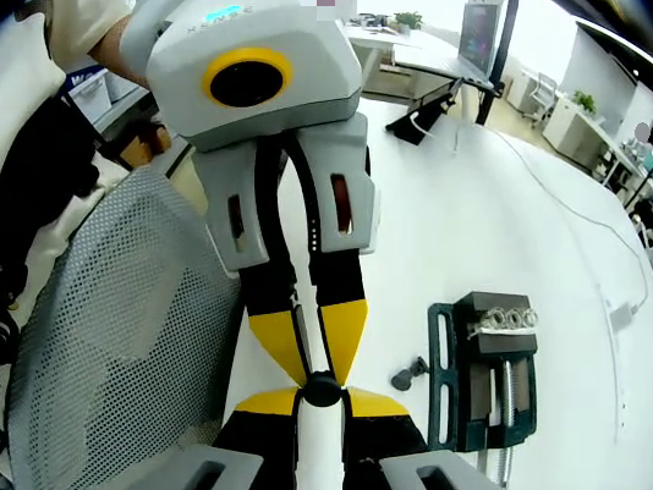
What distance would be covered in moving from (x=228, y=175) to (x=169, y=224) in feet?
0.396

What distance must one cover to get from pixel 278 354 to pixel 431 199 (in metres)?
0.310

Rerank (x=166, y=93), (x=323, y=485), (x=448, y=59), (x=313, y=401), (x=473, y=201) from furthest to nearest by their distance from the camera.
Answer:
(x=448, y=59) > (x=473, y=201) > (x=323, y=485) > (x=313, y=401) > (x=166, y=93)

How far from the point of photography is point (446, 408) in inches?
7.24

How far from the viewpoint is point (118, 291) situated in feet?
0.482

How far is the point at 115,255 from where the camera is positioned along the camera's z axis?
0.483 feet

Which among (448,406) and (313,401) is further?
(448,406)

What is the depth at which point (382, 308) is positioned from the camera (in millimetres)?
245

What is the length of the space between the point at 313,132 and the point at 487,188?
1.283ft

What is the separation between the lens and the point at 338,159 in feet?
0.344

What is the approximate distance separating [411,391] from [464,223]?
233mm

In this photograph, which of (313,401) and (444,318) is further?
(444,318)

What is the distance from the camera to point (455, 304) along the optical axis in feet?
0.773

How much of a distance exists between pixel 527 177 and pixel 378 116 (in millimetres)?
349

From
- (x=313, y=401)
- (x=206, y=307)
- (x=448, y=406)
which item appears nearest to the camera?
(x=313, y=401)

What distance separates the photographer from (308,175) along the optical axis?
0.360ft

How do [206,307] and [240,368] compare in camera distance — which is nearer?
[240,368]

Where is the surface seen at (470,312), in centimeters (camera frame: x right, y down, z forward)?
(13.3, 5.9, 20.7)

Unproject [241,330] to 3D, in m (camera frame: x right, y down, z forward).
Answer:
(-0.080, 0.081, 0.227)

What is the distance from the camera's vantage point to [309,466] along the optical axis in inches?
6.12

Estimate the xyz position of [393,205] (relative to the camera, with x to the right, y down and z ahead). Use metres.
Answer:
(0.087, -0.052, 0.330)

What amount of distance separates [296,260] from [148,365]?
0.181m

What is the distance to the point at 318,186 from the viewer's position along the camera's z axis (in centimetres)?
10.6
